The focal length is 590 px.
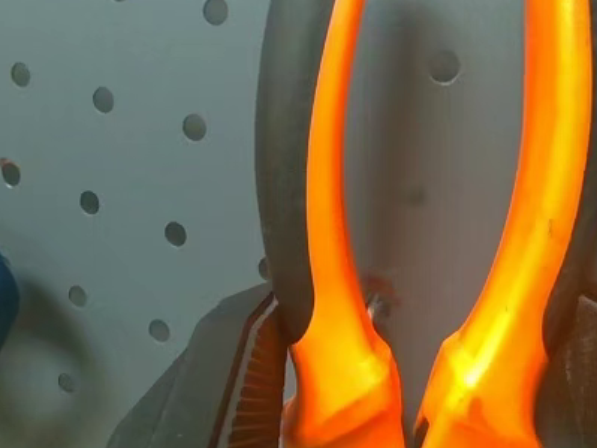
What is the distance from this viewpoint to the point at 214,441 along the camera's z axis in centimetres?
6.3

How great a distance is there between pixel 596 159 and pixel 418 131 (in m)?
0.04

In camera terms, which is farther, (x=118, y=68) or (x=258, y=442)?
(x=118, y=68)

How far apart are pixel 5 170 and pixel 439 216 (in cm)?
10.4

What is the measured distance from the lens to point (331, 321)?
8.5cm

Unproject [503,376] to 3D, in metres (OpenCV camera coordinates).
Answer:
(0.029, 0.022, 0.080)

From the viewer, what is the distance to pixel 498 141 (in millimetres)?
99

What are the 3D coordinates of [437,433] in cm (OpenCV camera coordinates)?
(2.1, 3.1, 8.5)

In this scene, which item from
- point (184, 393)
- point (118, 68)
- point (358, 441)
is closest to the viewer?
point (184, 393)

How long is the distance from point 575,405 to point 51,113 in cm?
12.2

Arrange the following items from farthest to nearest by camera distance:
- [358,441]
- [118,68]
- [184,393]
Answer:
[118,68]
[358,441]
[184,393]

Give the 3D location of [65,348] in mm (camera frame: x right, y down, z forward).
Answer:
(-57, 31, 151)

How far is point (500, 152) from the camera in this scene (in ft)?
0.32

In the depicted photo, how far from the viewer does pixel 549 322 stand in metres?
0.08

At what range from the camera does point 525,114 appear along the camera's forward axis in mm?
80

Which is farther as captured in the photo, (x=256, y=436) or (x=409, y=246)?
(x=409, y=246)

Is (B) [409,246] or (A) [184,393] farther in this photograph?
(B) [409,246]

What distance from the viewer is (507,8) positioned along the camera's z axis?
94 millimetres

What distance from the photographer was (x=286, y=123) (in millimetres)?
78

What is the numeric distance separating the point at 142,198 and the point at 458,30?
0.07m

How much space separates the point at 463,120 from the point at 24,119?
0.327 ft

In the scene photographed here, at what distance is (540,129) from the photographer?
0.252 ft

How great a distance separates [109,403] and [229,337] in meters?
0.08
